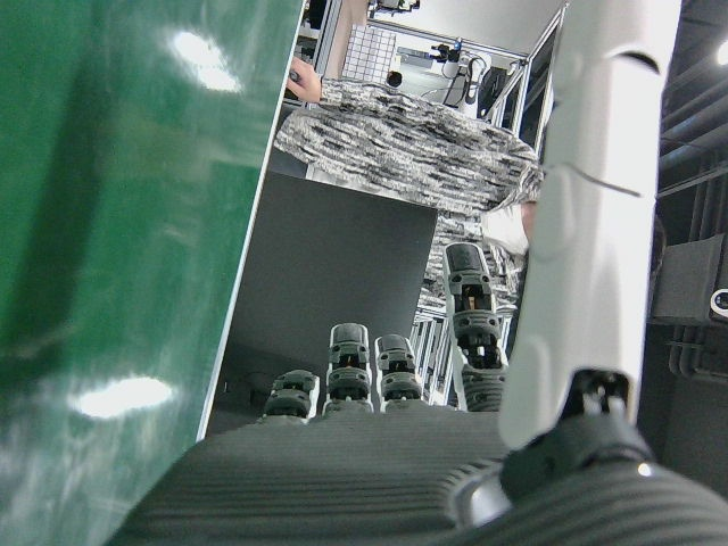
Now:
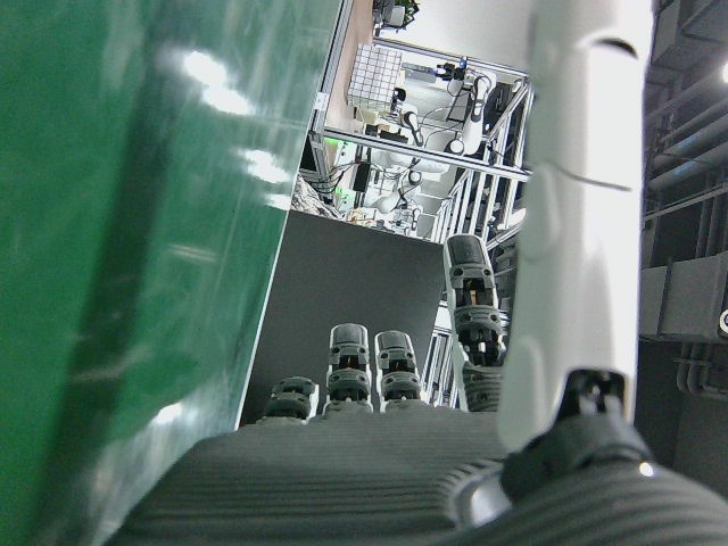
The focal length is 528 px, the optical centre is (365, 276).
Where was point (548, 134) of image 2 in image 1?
moved
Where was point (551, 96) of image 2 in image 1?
moved
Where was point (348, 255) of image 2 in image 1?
[329, 217]
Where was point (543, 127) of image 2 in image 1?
moved
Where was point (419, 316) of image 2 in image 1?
[399, 278]
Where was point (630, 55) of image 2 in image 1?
moved
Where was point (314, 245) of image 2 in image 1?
[296, 207]
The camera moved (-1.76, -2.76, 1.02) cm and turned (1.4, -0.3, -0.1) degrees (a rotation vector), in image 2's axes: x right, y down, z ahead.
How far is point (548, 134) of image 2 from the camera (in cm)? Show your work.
Match in image 1: it moved, so can't triangulate
Depth ≈ 7.8 cm
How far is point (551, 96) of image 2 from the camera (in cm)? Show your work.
Match in image 1: it moved, so can't triangulate
Depth ≈ 7.9 cm
